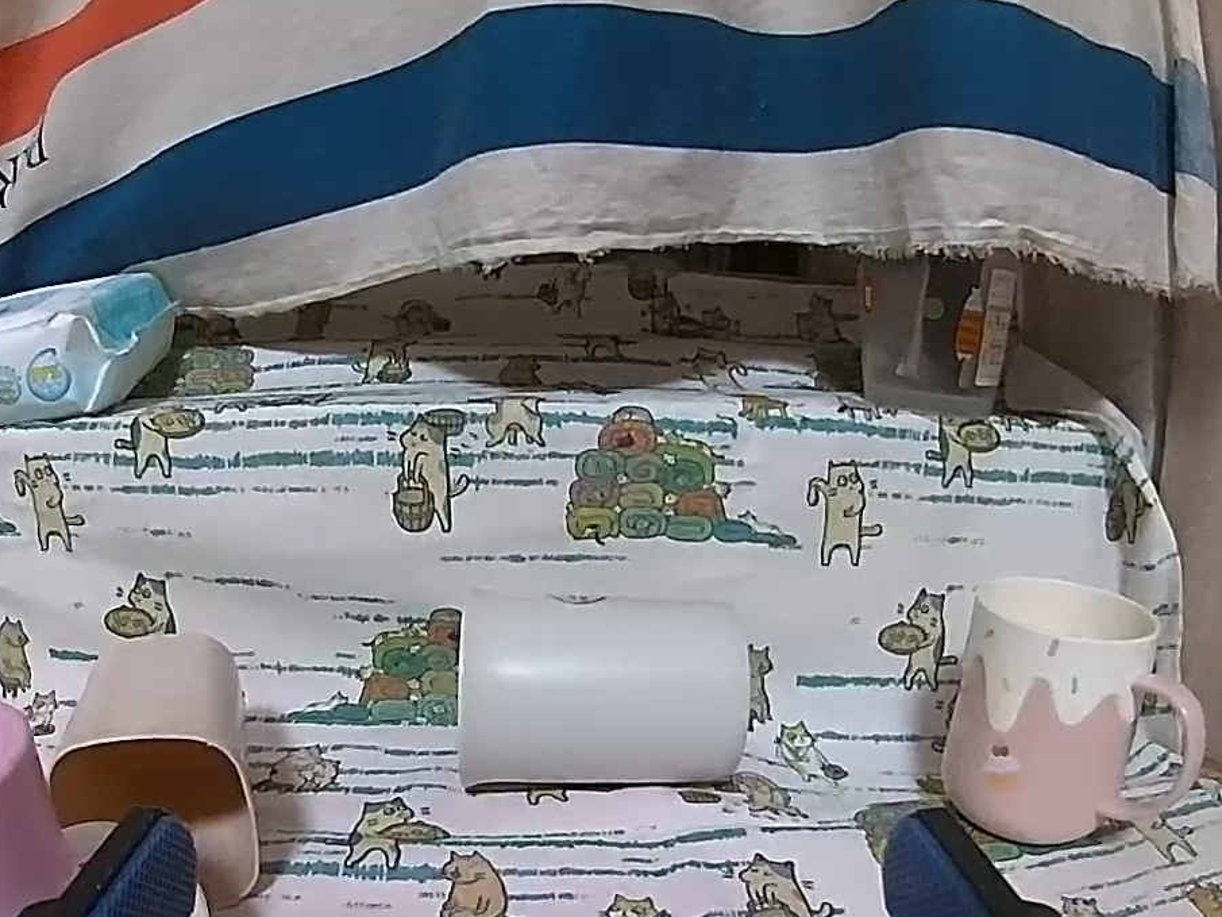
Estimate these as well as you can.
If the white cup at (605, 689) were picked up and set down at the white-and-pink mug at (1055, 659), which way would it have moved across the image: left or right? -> Right
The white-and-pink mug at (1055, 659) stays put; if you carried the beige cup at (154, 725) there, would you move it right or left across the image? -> Right
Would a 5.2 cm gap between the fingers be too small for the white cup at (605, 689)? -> Yes
